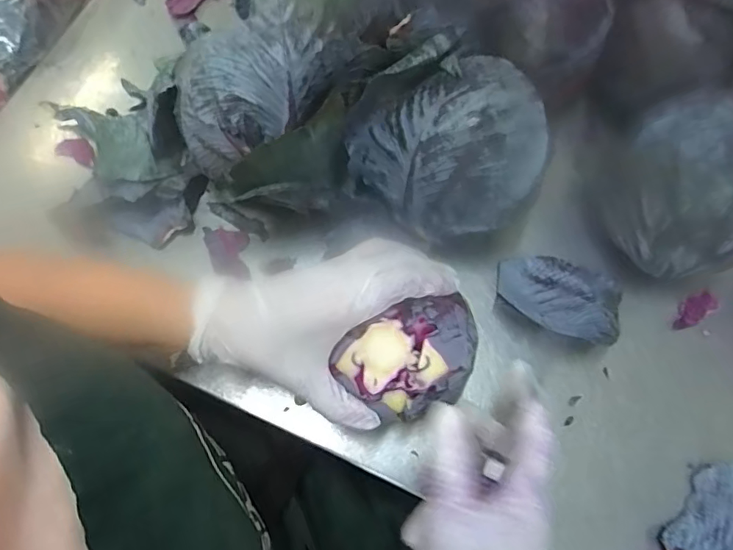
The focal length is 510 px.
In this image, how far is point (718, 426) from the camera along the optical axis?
1.382 feet

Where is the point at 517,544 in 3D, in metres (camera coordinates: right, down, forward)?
(0.077, 0.138, 0.266)

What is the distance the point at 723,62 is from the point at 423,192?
0.275 meters

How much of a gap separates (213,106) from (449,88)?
0.577ft

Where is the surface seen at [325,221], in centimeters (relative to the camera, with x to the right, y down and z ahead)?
(-4.0, -5.0, 47.7)

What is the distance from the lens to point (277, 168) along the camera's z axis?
1.276 ft

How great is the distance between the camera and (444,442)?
11.26 inches

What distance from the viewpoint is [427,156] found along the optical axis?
1.247 ft

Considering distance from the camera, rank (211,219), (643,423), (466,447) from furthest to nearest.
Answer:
(211,219), (643,423), (466,447)

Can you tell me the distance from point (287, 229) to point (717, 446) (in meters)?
0.396

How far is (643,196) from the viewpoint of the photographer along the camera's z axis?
40.7 cm

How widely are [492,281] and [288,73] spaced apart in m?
0.244

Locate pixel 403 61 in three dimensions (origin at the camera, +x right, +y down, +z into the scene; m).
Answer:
(0.027, -0.162, 0.388)

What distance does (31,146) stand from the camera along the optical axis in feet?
1.655

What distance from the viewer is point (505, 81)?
38.2 cm

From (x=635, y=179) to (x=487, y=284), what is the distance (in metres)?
0.140

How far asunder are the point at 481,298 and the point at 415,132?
15.9 centimetres

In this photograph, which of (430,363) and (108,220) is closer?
(430,363)

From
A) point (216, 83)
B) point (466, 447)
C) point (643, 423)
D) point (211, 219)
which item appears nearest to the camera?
point (466, 447)

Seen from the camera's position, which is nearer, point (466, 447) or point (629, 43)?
point (466, 447)

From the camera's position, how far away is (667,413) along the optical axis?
1.380ft

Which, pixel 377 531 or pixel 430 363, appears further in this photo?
pixel 377 531

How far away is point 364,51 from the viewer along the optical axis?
1.274ft
